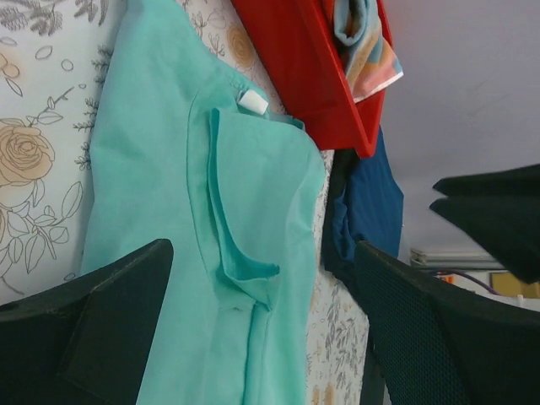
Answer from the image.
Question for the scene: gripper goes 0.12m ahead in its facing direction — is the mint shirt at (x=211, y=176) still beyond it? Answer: no
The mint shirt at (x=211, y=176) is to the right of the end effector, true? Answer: no
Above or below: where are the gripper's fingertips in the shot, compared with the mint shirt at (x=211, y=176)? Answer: below
